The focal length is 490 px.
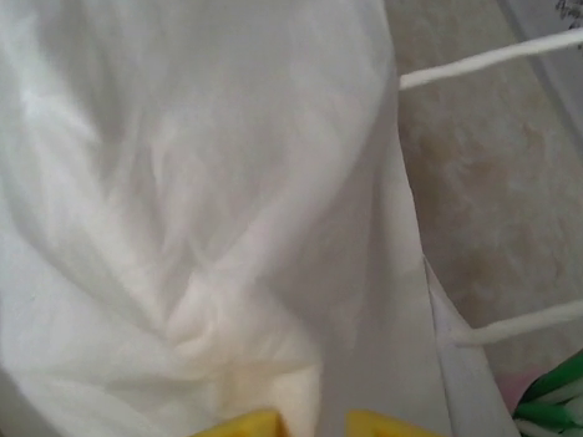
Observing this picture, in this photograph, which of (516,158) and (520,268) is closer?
(520,268)

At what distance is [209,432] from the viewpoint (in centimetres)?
7.9

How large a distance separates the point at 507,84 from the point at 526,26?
0.115m

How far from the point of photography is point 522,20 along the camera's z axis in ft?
2.112

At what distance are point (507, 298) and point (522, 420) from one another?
0.244m

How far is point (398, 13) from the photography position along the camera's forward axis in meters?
0.575

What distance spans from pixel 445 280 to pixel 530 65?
0.335 m

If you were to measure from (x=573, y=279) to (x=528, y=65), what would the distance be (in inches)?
10.99

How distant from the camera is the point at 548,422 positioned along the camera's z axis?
22.0 cm

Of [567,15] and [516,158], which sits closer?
[516,158]

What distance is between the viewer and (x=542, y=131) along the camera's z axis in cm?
57.4

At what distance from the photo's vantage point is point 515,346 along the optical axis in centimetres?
45.0

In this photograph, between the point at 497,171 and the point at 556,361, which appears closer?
the point at 556,361

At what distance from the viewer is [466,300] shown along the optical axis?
17.86 inches

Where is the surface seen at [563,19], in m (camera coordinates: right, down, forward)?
(0.337, -0.246, 0.605)

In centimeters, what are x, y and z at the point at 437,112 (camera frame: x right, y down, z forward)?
(15.9, -11.5, 53.4)

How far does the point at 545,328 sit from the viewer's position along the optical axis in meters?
0.468

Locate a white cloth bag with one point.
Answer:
(160, 194)
